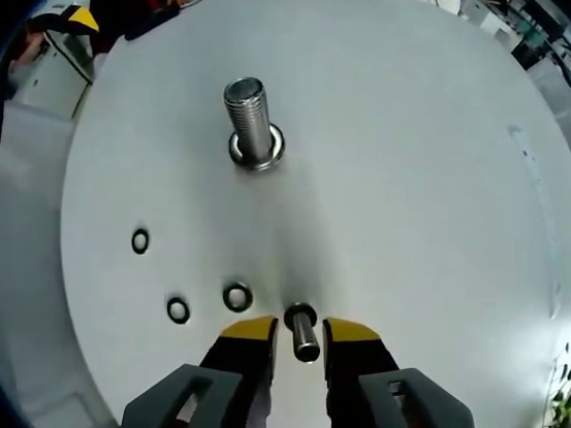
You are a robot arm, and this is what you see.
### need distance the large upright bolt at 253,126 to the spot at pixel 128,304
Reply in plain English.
They're about 0.153 m apart.

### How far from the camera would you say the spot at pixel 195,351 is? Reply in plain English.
That's 0.117 m.

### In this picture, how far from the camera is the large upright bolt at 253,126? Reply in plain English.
The camera is 0.101 m from the large upright bolt at 253,126.

